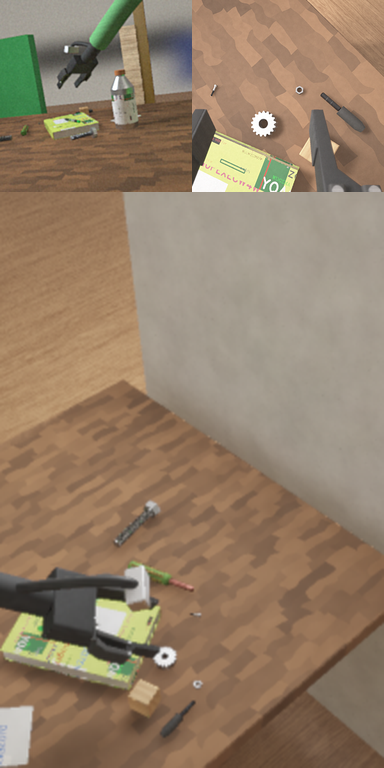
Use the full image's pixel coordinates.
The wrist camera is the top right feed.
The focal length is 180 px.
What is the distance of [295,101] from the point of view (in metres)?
0.234

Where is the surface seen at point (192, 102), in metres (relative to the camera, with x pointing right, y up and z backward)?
(-0.138, -0.010, -0.256)

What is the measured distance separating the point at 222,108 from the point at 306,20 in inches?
6.89

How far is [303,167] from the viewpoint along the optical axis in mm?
215

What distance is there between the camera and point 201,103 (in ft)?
0.832

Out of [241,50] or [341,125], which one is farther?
[241,50]

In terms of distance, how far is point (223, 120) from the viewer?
24.3 cm

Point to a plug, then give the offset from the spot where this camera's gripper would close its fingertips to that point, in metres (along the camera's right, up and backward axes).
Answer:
(345, 114), offset (0.086, -0.006, -0.094)

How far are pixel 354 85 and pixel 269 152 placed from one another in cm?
14.1

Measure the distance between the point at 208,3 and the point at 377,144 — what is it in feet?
1.072

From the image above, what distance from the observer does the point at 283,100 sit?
0.237 meters

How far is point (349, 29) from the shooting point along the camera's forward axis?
3.173 feet

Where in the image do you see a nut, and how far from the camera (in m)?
(298, 88), 0.234 m

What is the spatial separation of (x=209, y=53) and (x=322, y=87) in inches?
7.02

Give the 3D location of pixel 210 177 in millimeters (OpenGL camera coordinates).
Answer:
(-90, -95, -207)

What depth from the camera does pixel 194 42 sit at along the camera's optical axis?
278mm

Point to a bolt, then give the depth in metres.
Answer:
(214,89), 0.251 metres

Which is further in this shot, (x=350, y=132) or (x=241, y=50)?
(x=241, y=50)

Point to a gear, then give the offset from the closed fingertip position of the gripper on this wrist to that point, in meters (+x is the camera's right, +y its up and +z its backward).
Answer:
(258,124), offset (-0.019, -0.020, -0.109)

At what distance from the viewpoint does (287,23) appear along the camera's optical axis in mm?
261
